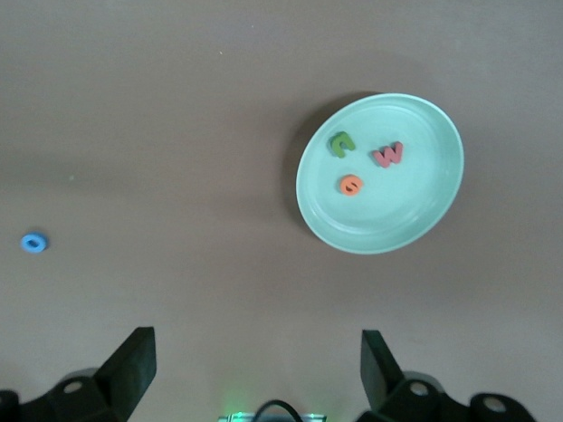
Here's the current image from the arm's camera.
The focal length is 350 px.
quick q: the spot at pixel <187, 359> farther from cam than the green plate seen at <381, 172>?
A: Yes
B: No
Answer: A
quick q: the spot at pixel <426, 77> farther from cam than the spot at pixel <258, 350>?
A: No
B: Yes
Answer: A
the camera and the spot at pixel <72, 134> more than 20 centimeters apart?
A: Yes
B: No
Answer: A
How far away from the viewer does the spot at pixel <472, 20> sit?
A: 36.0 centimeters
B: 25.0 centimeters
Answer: A
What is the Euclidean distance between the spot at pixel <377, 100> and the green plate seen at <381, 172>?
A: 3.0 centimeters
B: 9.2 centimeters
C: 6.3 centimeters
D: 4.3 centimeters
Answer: B
